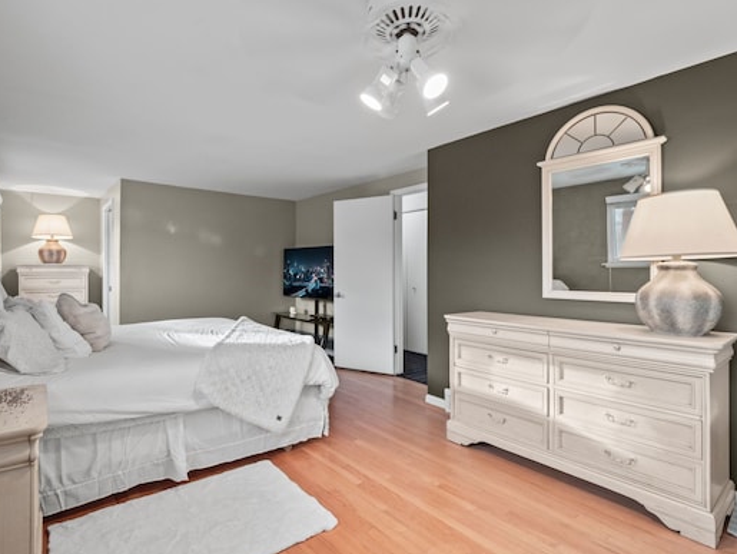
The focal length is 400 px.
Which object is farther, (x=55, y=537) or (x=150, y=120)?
(x=150, y=120)

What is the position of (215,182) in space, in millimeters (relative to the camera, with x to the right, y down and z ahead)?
(-1970, -1213, 4863)

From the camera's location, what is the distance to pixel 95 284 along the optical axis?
5.71 m

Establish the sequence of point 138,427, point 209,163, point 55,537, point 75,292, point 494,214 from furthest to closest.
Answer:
1. point 75,292
2. point 209,163
3. point 494,214
4. point 138,427
5. point 55,537

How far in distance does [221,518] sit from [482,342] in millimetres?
1826

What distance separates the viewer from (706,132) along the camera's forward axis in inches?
89.0

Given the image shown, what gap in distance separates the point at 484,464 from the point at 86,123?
371 centimetres

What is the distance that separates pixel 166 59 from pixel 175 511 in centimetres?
231

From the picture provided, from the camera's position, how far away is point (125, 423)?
80.8 inches

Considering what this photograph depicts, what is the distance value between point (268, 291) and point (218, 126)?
3.32 meters

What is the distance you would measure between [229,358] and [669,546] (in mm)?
2336

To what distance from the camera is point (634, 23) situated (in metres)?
1.86

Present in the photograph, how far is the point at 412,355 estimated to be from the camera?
18.4 ft

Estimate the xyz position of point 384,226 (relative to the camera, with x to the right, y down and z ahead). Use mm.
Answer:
(159, -579, 4511)

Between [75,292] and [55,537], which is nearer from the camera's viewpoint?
[55,537]

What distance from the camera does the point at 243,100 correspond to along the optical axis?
251cm

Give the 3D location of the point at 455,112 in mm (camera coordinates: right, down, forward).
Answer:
(598, -1158, 2795)

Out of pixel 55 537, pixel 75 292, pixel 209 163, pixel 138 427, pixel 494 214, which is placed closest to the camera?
pixel 55 537

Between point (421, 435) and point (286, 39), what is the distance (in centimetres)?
266

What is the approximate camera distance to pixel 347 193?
5.31 m

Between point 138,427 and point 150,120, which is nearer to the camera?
point 138,427

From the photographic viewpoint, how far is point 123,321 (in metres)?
4.57

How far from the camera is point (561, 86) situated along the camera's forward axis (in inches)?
96.1
